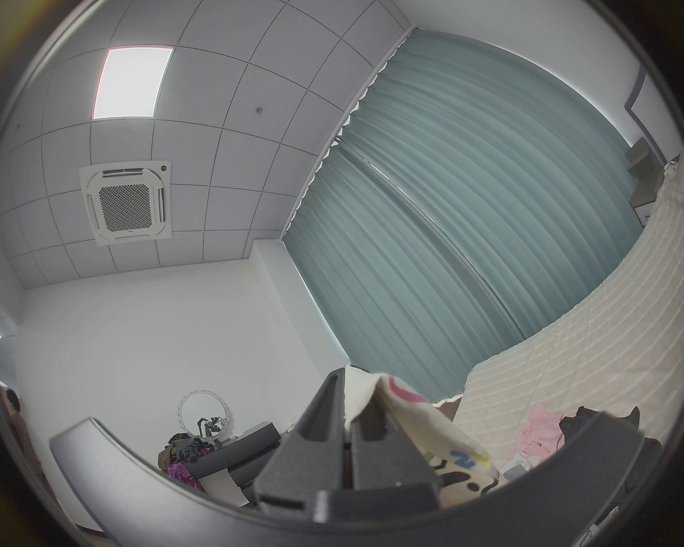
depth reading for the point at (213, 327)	1.85 meters
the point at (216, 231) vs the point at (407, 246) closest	the point at (407, 246)
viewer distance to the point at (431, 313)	1.44 meters
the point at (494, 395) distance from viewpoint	0.59 meters
